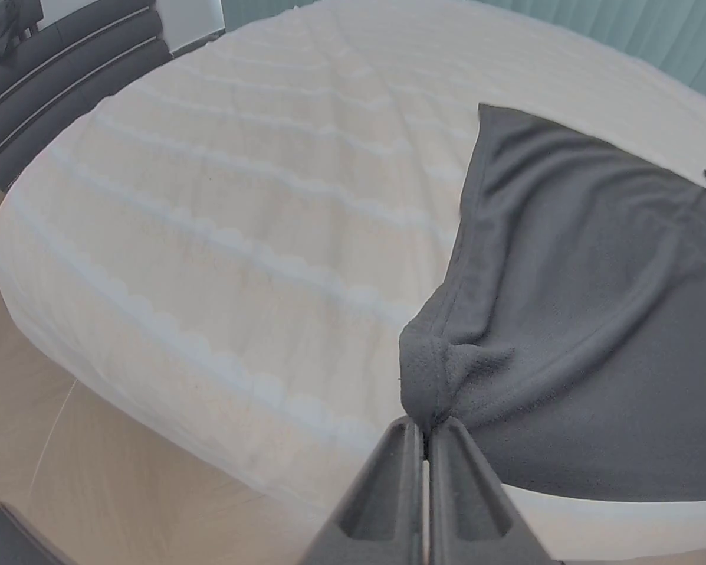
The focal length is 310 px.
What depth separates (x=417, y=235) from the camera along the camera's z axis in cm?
22.8

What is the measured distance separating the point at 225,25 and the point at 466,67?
2.424 meters

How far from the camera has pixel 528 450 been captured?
0.453 feet

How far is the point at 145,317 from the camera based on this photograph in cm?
20.2

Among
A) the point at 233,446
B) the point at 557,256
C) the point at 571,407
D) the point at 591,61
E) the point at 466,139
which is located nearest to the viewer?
the point at 571,407

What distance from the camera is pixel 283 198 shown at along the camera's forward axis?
0.252 metres

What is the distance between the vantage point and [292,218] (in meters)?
0.241

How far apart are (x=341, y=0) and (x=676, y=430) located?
1127mm

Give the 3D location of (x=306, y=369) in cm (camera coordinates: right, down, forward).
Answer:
(-2.8, 5.1, 18.1)

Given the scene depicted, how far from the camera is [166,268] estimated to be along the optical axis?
220 millimetres

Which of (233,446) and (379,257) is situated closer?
(233,446)

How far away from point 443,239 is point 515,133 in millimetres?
185

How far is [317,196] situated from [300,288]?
0.087 metres

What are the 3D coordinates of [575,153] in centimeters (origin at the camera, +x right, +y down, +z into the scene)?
(24.9, -14.9, 27.2)

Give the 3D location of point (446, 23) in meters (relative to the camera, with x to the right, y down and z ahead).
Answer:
(0.200, -0.645, 0.587)

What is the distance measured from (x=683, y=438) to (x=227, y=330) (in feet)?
1.033

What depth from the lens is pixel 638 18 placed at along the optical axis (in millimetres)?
701

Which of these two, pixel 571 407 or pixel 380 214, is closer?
pixel 571 407

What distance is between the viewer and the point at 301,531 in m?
0.460

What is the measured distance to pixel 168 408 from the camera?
187 mm

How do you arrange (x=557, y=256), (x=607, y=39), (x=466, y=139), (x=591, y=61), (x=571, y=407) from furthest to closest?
(x=607, y=39) > (x=591, y=61) > (x=466, y=139) > (x=557, y=256) > (x=571, y=407)

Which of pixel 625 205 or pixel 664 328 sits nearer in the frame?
pixel 664 328

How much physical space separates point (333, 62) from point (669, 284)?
0.519m
